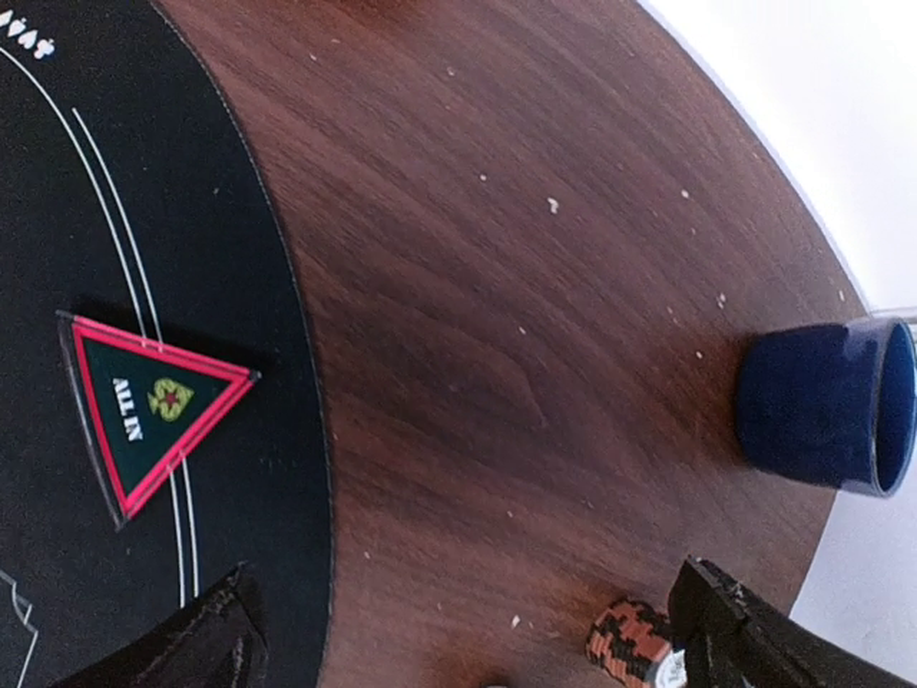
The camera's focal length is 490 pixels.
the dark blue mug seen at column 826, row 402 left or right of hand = right
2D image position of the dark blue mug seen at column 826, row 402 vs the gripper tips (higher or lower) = higher
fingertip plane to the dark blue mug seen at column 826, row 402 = 87 millimetres
